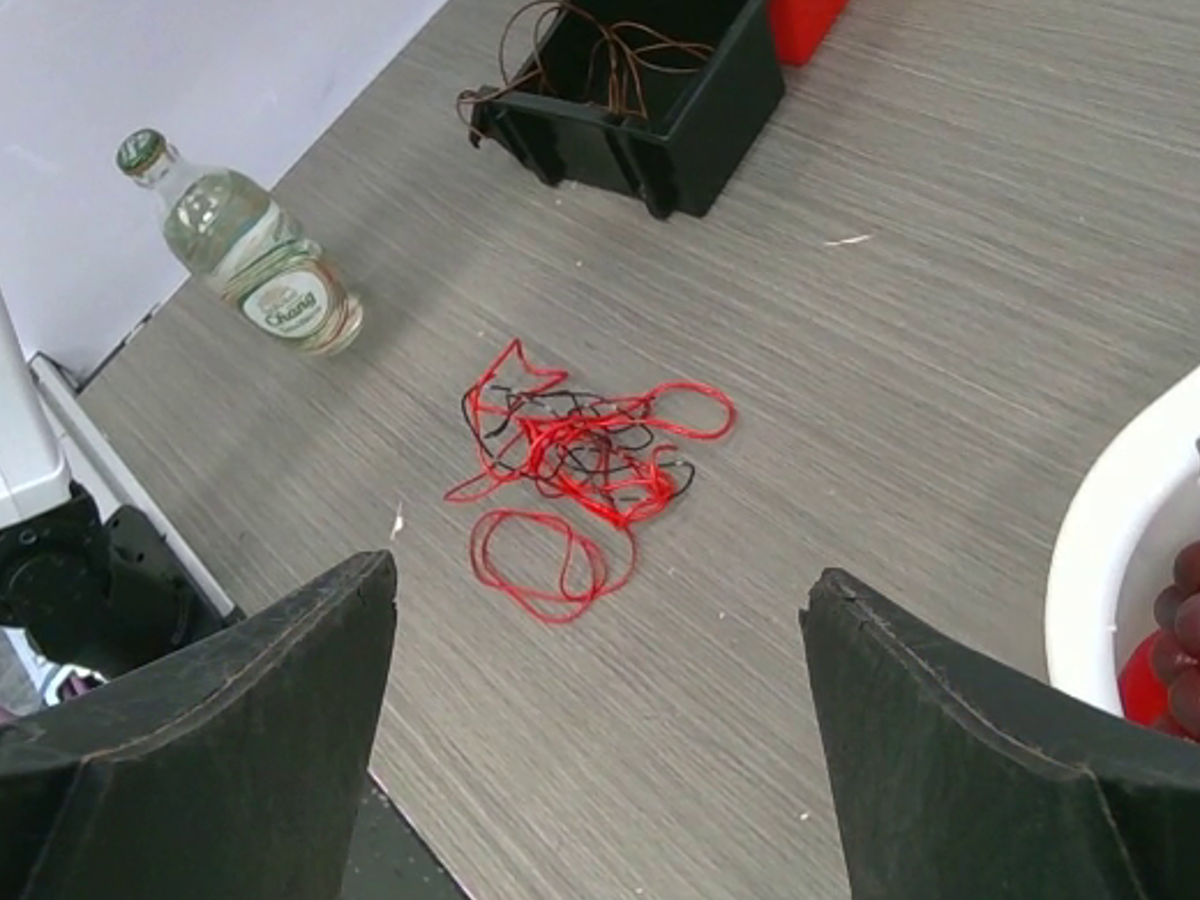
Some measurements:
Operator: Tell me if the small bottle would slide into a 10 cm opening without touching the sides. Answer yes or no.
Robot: yes
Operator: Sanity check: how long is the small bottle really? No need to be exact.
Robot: I'd guess 16 cm.
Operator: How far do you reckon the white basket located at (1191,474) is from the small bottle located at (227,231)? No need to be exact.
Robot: Around 47 cm.
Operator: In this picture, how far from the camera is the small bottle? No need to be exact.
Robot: Close to 50 cm.
